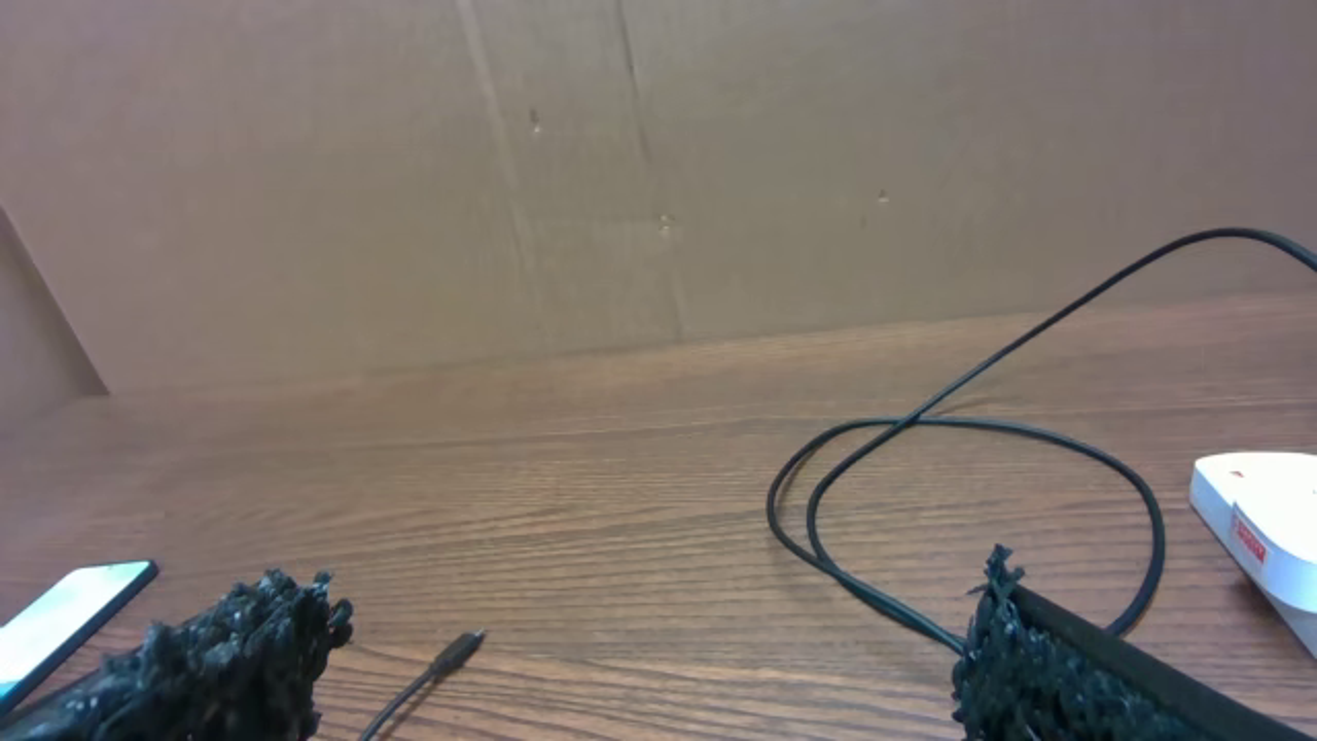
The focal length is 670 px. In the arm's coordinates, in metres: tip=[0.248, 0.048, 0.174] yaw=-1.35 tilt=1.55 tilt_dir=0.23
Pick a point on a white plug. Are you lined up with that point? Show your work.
White plug: at (1256, 486)
Going straight down, the gripper lands: below the picture
Offset right in the picture: about 0.248 m
Offset up in the picture: about 0.183 m
Picture right, in the arm's axes = (cos(yaw), sin(yaw)) = (cos(-1.35), sin(-1.35)) = (0.219, -0.976)
Picture up, in the arm's axes = (-sin(yaw), cos(yaw)) = (0.976, 0.219)
Move = offset right * picture right + offset up * picture up = 0.248 * (0.219, -0.976) + 0.183 * (0.976, 0.219) = (0.233, -0.202) m
Goal = tip + move = (0.248, 0.048) + (0.233, -0.202) = (0.481, -0.154) m
Length of the move = sqrt(0.233^2 + (-0.202)^2) = 0.308 m
Lined up (within 0.02 m)? 0.308 >= 0.02, so no
